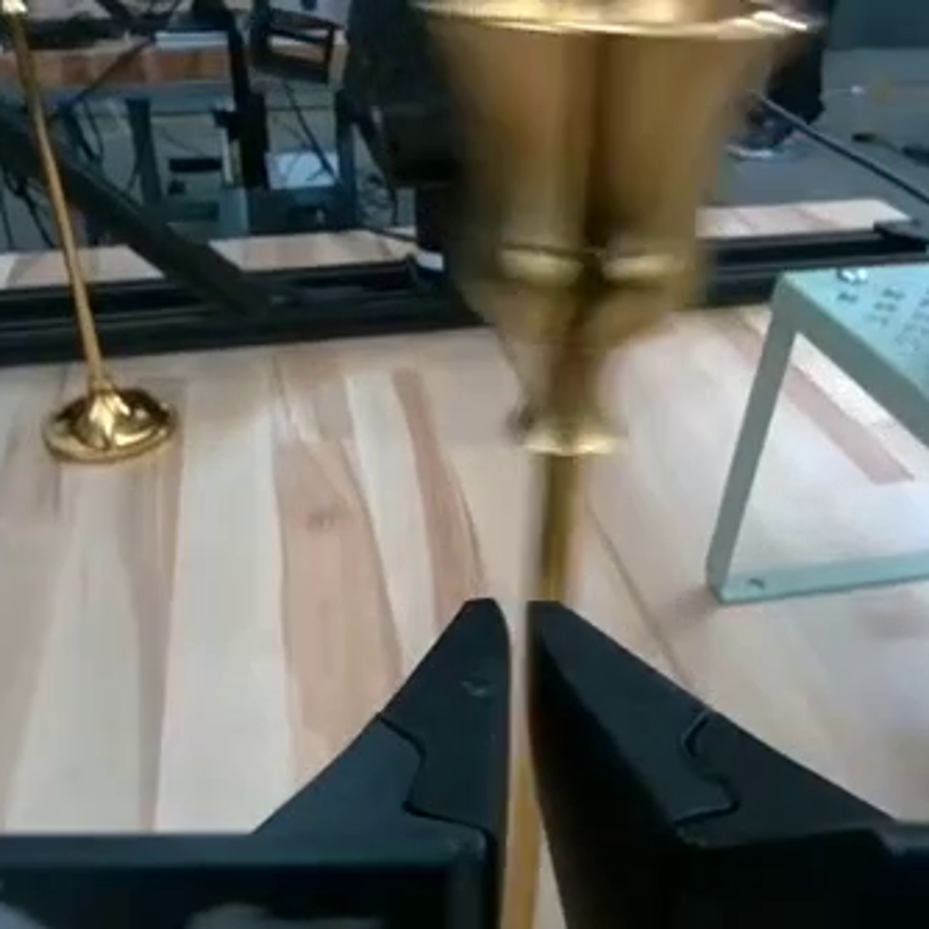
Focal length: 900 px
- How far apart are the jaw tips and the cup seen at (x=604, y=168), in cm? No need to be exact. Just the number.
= 5
